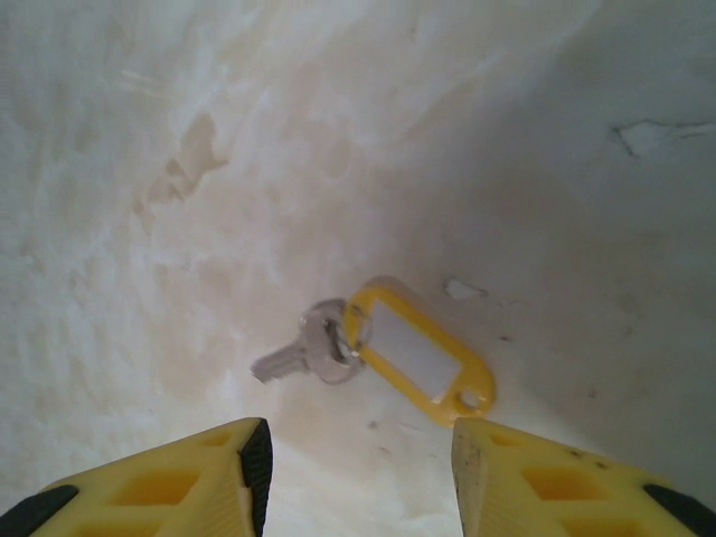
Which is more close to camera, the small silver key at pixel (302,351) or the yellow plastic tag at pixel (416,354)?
The yellow plastic tag.
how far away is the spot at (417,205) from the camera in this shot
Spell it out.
Five inches.
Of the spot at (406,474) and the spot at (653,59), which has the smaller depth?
The spot at (653,59).
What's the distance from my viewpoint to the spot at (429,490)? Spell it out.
Five inches.
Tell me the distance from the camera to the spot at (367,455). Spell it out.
Five inches.
